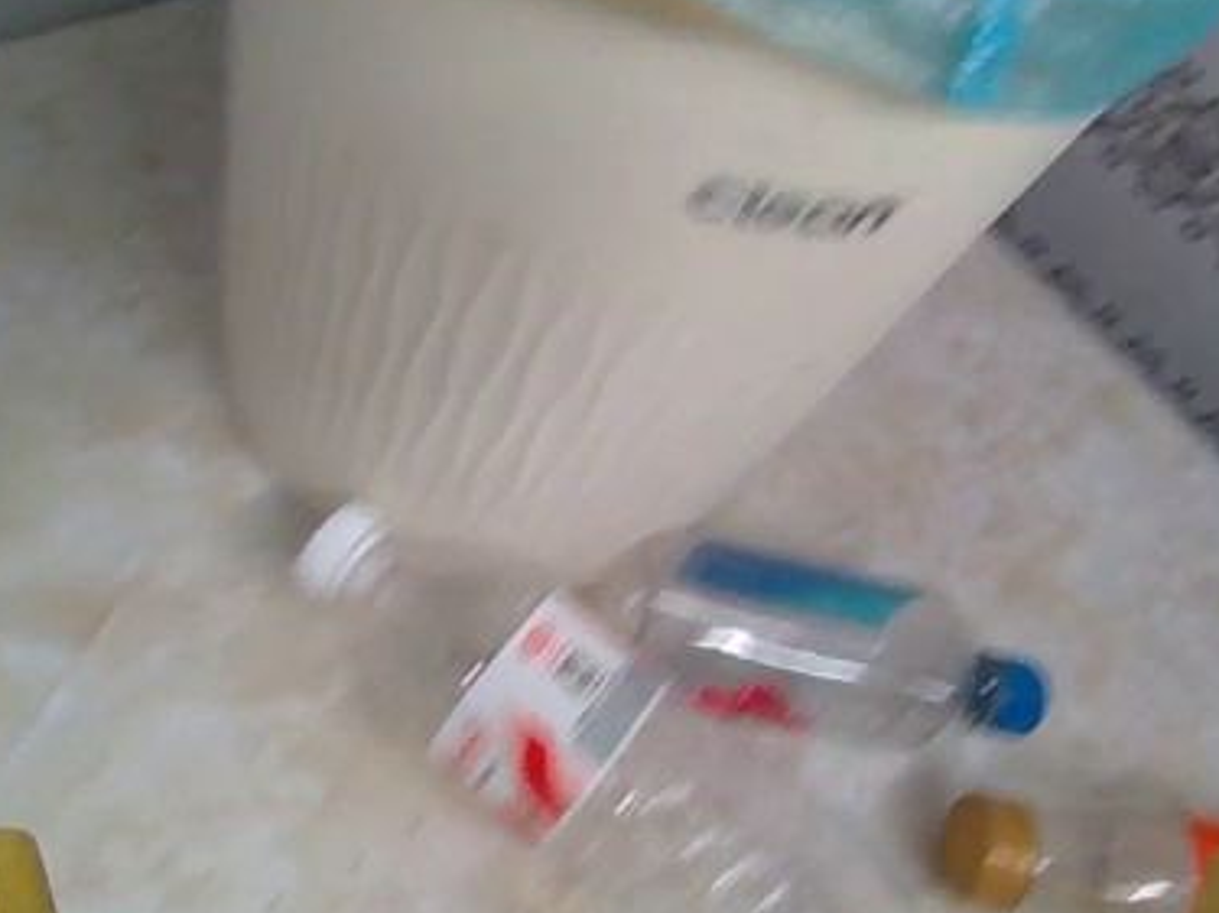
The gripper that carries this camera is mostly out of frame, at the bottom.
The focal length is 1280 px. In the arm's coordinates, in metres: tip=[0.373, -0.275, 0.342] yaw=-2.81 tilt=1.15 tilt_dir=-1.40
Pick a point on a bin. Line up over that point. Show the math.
Bin: at (573, 264)
Spot straight below the gripper: below the image
Error right in the image ≈ 0.031 m
Error up in the image ≈ 0.194 m
Image right, in the arm's axes = (cos(yaw), sin(yaw)) = (cos(-2.81), sin(-2.81)) = (-0.946, -0.326)
Image up, in the arm's axes = (-sin(yaw), cos(yaw)) = (0.326, -0.946)
Move = error right * image right + error up * image up = 0.031 * (-0.946, -0.326) + 0.194 * (0.326, -0.946) = (0.034, -0.194) m
Target = tip + move = (0.373, -0.275) + (0.034, -0.194) = (0.407, -0.469) m
Length of the move = sqrt(0.034^2 + (-0.194)^2) = 0.197 m
Lined up already (within 0.02 m)? 0.197 >= 0.02, so no
